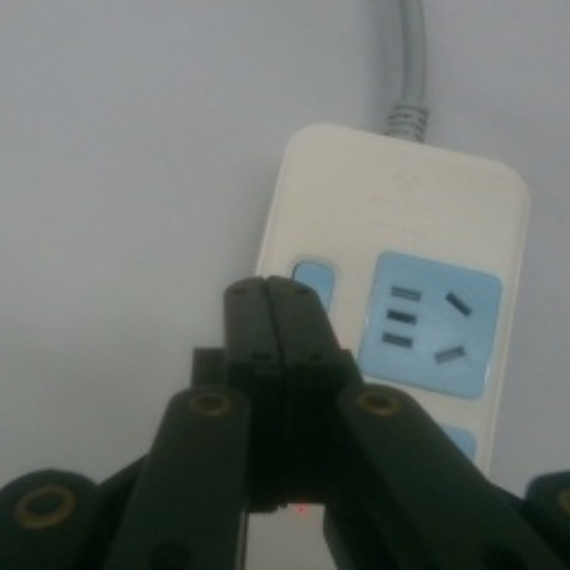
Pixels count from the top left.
The blue socket width (cm)? Roughly is fine. Don't use digits.
Three centimetres
